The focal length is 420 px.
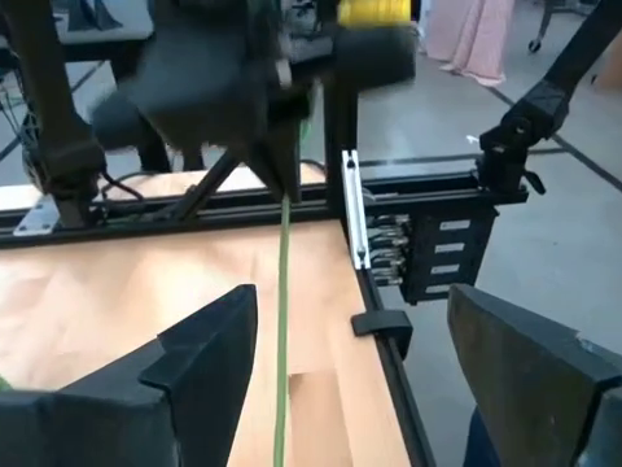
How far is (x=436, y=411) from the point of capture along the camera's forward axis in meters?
1.245

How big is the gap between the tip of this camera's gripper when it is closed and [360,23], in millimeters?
166

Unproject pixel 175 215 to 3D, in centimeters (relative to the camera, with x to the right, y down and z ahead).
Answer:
(-19.2, -2.5, 59.8)

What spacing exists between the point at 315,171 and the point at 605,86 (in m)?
3.754

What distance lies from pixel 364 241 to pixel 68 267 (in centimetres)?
39.3

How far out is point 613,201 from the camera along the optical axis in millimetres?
2170

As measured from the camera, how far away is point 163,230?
601 millimetres

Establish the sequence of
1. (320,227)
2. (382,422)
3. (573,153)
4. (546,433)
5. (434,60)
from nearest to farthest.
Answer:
1. (546,433)
2. (382,422)
3. (320,227)
4. (573,153)
5. (434,60)

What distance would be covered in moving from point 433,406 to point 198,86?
129.7 cm

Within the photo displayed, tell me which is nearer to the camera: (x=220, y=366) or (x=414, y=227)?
(x=220, y=366)

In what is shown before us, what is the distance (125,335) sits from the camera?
1.501ft

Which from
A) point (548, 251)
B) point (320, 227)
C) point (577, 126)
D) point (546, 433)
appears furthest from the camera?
point (577, 126)

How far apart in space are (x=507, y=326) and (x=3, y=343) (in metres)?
0.539

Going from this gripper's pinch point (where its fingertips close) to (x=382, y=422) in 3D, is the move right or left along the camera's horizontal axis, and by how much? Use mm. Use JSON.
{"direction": "right", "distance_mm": 51}

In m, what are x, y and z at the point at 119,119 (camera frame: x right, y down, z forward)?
(-0.113, -0.067, 0.249)

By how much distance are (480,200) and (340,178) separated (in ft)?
0.701

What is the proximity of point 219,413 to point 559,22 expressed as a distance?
5.865 m

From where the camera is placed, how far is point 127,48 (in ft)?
3.421

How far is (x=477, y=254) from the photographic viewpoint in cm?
66.4

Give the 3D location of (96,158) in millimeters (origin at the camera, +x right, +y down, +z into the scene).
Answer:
(-274, -95, 537)

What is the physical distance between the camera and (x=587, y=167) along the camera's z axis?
2.468 meters

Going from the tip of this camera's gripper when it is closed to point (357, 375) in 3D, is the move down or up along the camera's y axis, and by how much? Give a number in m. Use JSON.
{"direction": "down", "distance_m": 0.117}

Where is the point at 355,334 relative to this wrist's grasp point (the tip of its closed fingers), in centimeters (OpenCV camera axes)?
(3.5, 8.5, 33.0)

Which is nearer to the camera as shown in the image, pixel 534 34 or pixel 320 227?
pixel 320 227

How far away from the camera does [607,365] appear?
0.064 m

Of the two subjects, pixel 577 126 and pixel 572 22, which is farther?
pixel 572 22

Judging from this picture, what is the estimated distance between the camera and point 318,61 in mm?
215
